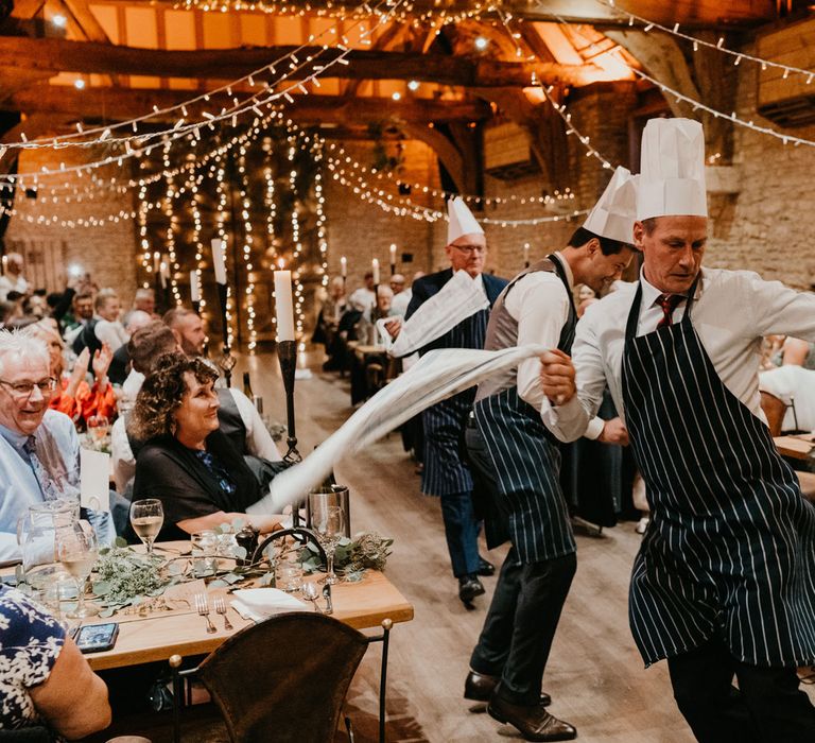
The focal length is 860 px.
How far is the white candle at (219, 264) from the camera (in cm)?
426.6
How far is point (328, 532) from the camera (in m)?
2.266
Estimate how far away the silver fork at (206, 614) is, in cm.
209.4
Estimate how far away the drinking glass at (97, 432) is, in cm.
363.7
